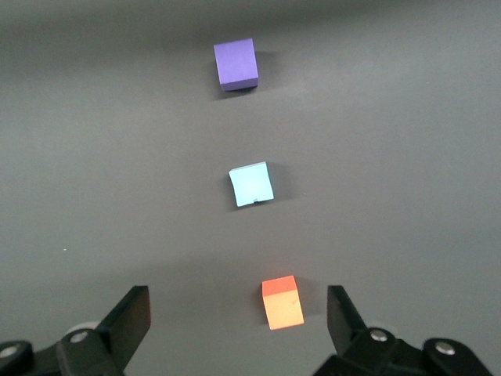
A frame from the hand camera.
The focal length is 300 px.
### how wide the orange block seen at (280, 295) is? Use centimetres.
5.9 centimetres

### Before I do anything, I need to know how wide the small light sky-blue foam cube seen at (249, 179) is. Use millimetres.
62 millimetres

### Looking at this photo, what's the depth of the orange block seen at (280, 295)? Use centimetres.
51.7 centimetres

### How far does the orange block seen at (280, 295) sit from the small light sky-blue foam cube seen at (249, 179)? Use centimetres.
20.5 centimetres

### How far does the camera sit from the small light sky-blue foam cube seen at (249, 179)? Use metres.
0.519 metres

